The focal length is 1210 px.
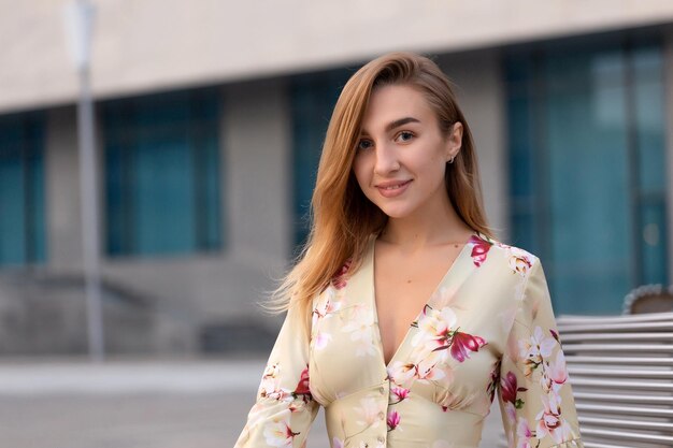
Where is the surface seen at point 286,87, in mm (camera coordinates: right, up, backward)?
(-905, 2471, -21828)

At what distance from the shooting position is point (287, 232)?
22000 millimetres

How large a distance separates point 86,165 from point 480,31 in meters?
6.19

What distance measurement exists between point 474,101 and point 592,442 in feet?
55.0

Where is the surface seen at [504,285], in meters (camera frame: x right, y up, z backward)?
(0.34, -0.12, -2.45)

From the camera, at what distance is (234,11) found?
2053cm

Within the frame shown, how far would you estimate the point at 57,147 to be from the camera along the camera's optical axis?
2505 centimetres

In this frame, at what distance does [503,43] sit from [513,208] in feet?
9.23

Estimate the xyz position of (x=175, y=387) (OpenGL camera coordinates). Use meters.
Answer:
(-1.74, -1.76, -13.02)

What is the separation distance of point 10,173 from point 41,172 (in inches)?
33.4

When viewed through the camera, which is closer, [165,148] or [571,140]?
[571,140]

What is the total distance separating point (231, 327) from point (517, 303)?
65.2 feet

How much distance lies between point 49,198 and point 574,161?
1164 cm

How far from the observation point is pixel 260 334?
71.3 ft

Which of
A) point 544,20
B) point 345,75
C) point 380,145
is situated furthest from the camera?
point 345,75

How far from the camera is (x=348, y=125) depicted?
8.18ft

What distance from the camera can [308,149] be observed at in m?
21.9

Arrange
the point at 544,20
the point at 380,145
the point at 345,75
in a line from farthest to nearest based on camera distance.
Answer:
1. the point at 345,75
2. the point at 544,20
3. the point at 380,145

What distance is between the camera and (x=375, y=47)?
18.9m

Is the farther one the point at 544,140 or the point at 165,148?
the point at 165,148

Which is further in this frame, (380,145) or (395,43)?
(395,43)

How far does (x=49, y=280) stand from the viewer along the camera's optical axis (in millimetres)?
22906

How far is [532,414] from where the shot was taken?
8.02 feet
